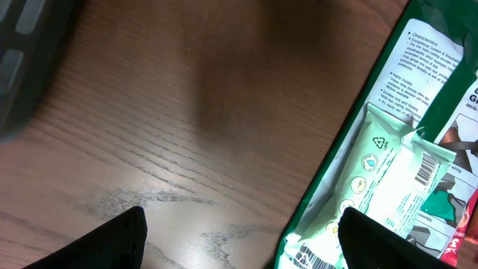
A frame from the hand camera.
If the robot grabbed at the view's centre and missed the green glove package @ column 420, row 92, which way should the next attempt move, right or left?
right

If the items were listed from top to bottom as they appear in the image, would the green glove package come after the pale green wipes pack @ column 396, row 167?
no

